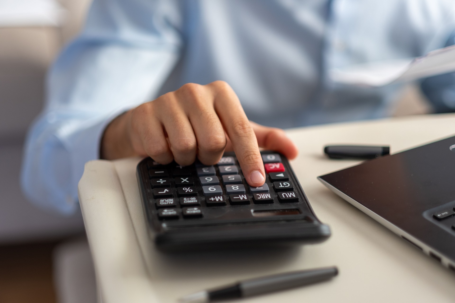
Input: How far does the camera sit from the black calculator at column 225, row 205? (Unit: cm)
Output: 46.4 centimeters
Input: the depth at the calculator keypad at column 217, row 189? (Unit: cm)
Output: 48.3 centimeters
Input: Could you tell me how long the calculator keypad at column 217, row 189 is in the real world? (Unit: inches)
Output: 4.9 inches
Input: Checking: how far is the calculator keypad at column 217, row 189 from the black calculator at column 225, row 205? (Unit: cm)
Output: 2.4 centimeters
